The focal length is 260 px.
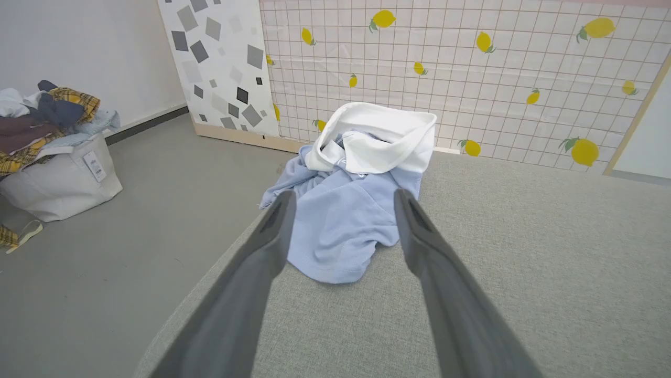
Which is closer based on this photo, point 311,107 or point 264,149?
point 311,107

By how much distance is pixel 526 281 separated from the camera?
239mm

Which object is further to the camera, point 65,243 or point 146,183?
point 146,183

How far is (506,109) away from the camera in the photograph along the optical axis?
2.760ft

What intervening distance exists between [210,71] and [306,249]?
47.61 inches

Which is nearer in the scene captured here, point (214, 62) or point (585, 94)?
point (585, 94)

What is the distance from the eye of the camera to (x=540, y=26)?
697mm

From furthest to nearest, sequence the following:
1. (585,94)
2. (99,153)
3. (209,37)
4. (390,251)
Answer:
(209,37) → (99,153) → (585,94) → (390,251)

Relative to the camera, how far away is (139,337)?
57.7cm

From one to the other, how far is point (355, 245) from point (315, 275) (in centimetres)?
5.1

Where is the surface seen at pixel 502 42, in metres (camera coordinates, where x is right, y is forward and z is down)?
(0.501, 0.750, -0.412)

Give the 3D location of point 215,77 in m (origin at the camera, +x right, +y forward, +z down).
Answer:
(-0.564, 1.194, -0.481)

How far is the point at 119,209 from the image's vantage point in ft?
3.19

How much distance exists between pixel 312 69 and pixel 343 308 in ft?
3.14

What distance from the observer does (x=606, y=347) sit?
0.611 ft

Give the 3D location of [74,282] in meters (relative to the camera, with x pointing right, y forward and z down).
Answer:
(-0.762, 0.701, 0.302)

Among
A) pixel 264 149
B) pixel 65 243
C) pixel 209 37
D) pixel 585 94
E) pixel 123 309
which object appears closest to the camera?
pixel 123 309

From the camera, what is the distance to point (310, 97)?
42.37 inches

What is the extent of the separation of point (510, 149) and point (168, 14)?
4.960 feet

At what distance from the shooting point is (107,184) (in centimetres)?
99.2

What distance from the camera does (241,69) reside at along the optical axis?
1118 millimetres

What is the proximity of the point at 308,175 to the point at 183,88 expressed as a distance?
125.9 cm

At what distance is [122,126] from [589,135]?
2197 millimetres
